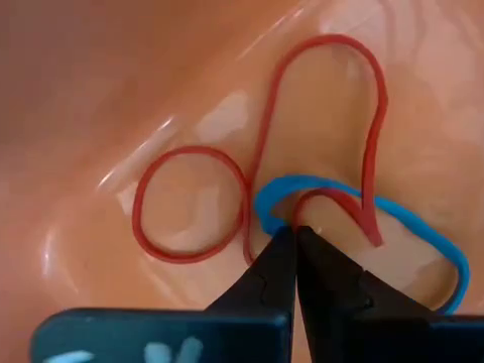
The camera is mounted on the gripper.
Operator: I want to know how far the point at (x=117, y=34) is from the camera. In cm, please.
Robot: about 9.5 cm
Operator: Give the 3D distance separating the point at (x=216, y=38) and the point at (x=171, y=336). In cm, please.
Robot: about 8.0 cm
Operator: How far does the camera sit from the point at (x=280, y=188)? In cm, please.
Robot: about 10.2 cm
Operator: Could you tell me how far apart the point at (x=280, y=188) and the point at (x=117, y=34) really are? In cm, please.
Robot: about 6.6 cm
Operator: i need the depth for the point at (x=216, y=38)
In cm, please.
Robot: about 9.2 cm
